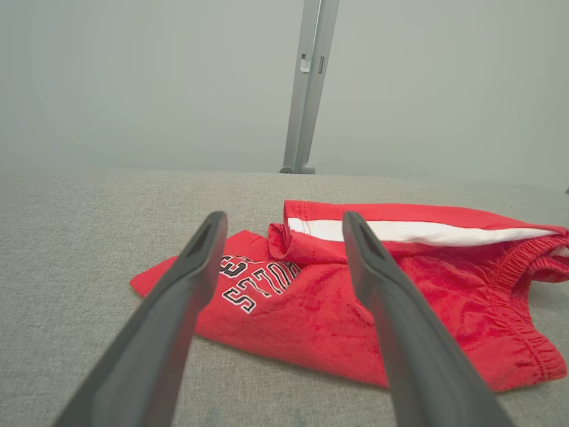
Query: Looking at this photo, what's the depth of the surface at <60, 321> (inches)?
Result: 7.4 in from the camera.
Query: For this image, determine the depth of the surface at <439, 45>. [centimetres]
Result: It's roughly 65.6 cm from the lens.
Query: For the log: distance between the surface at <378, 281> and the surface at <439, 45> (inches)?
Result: Looks like 30.7 in.
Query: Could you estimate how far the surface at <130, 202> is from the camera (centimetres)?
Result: Estimated at 31.0 cm.
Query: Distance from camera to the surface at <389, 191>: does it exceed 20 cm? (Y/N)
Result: Y
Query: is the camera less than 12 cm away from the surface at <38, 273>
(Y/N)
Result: N
